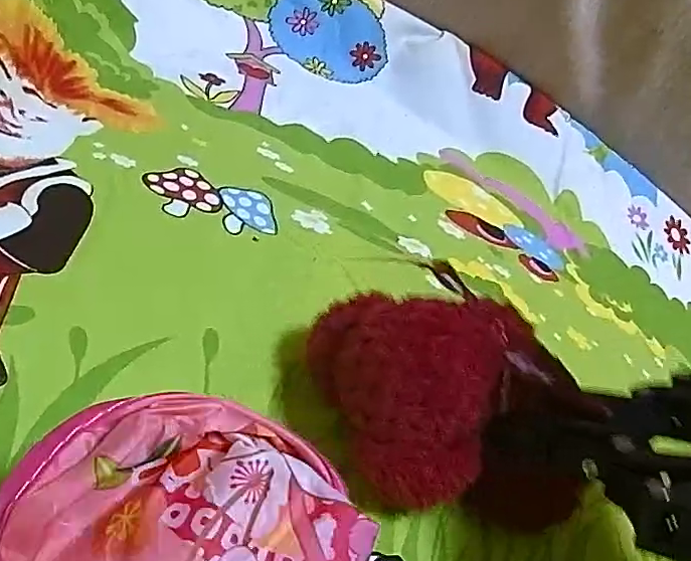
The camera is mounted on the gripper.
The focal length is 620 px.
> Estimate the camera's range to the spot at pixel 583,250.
49.5 centimetres
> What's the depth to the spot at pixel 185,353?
20.4 centimetres
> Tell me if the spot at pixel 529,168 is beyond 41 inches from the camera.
no
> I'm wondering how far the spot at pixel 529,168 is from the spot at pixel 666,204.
18.3 centimetres
